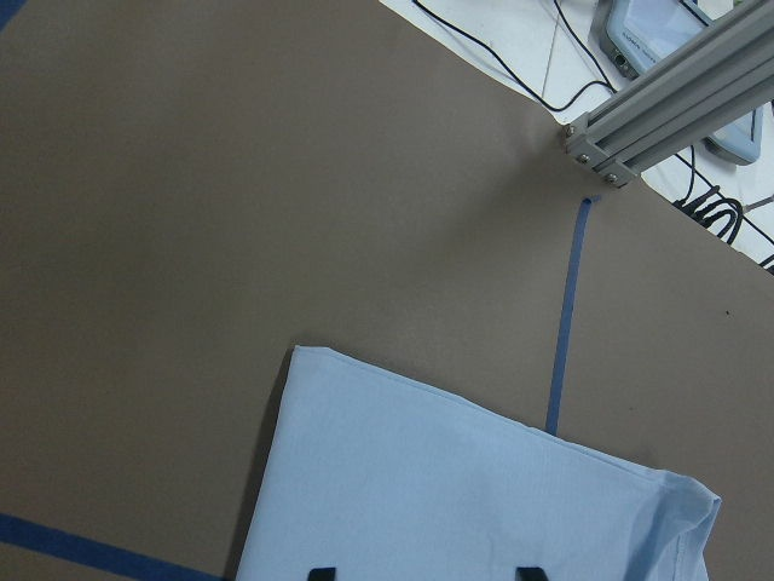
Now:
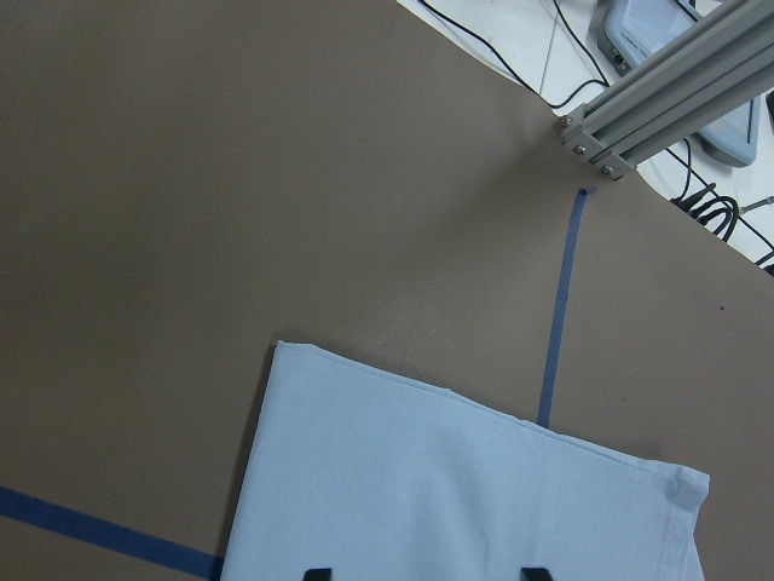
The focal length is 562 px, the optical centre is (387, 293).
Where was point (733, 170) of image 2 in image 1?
[737, 167]
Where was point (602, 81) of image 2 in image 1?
[605, 82]
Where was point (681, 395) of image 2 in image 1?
[688, 402]
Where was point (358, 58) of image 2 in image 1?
[361, 74]
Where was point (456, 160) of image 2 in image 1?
[461, 173]
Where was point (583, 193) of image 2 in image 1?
[587, 201]
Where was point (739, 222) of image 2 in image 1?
[744, 222]
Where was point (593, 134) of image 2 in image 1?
[596, 143]
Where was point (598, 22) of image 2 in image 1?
[599, 22]
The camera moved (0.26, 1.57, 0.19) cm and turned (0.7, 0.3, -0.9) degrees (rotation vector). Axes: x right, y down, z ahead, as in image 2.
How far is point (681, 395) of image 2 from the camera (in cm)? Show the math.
In image 1: (688, 402)
Lens distortion: small
Without the rotation = (688, 402) rotated by (-0.7, -0.3, 0.9) degrees = (683, 414)
Parallax in y = 414 - 395 = 19 px
Pixels from centre = 414 - 293 = 121 px
Depth = (focal length * move down - pixels from centre * move ahead) / parallax = (562 * 1.57 - 121 * 0.19) / 19 = (882.34 - 22.99) / 19 = 859.35 / 19 = 45.2 cm
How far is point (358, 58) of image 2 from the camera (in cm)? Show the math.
In image 1: (361, 74)
Lens distortion: small
Without the rotation = (361, 74) rotated by (-0.7, -0.3, 0.9) degrees = (362, 81)
Parallax in y = 81 - 58 = 23 px
Pixels from centre = 81 - 293 = -212 px
Depth = (focal length * move down - pixels from centre * move ahead) / parallax = (562 * 1.57 - (-212) * 0.19) / 23 = (882.34 - (-40.28)) / 23 = 922.62 / 23 = 40.1 cm
